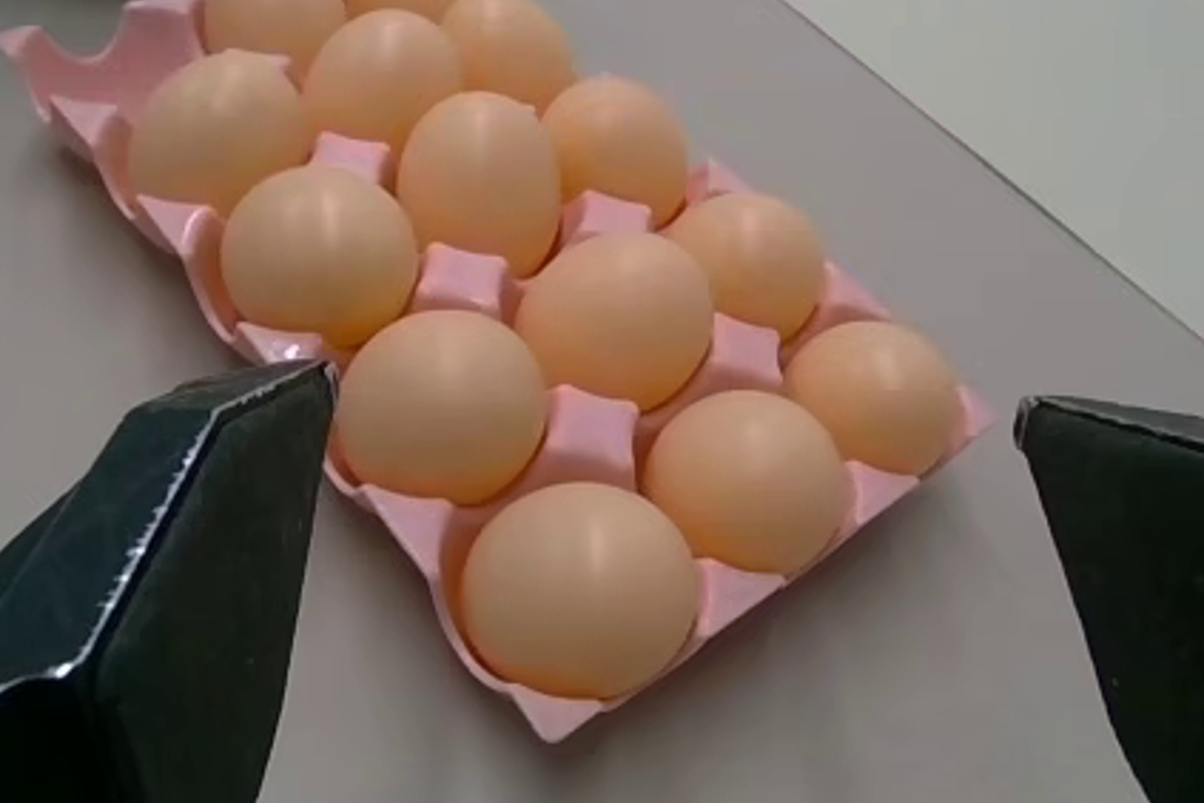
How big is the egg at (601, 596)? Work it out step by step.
Real size ~ 4.3 cm
Endpoints: (468, 552), (692, 627)
Apparent size = sqrt((692 - 468)**2 + (627 - 552)**2) = 236 px
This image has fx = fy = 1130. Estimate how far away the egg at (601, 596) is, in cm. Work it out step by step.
Distance = focal length * real size / apparent size = 1130 * 4.3 / 236 = 20.6 cm
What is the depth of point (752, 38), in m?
0.41
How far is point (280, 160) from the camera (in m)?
0.27
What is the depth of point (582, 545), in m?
0.20
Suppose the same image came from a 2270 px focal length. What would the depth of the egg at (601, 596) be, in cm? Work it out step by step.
Distance = focal length * real size / apparent size = 2270 * 4.3 / 236 = 41.4 cm
